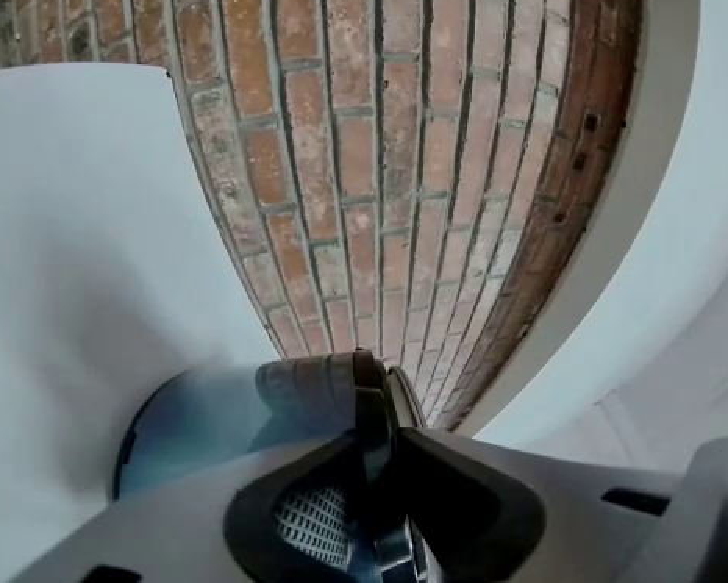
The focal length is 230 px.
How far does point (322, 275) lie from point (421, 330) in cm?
27.8

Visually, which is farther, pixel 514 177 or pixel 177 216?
pixel 514 177

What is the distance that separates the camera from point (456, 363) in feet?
2.250

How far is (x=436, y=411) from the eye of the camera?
95.4cm

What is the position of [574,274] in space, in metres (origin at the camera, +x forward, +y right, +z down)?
(0.414, 0.459, -0.048)

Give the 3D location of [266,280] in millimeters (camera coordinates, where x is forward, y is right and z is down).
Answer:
(399, -169, -20)

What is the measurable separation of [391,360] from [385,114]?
54.0 centimetres

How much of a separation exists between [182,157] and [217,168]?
1.94 inches

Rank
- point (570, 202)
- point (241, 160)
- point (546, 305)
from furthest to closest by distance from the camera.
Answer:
point (546, 305) → point (570, 202) → point (241, 160)

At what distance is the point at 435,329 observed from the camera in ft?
1.817

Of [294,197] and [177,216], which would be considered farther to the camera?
[294,197]

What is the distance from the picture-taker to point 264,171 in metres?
0.290

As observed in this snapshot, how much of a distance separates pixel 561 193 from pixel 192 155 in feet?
1.964

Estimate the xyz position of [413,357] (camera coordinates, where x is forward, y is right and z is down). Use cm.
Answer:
(62.3, 13.4, 18.0)

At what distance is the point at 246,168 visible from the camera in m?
0.283

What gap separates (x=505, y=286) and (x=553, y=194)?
0.224 m

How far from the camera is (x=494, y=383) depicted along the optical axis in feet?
2.487

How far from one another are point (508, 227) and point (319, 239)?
1.114 feet

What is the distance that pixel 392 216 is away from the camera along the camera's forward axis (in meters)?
0.359

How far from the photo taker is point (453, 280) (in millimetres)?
462

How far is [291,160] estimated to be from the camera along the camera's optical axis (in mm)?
287

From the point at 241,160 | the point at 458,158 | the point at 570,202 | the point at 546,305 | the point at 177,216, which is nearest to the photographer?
the point at 177,216

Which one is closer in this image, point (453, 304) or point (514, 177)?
point (514, 177)
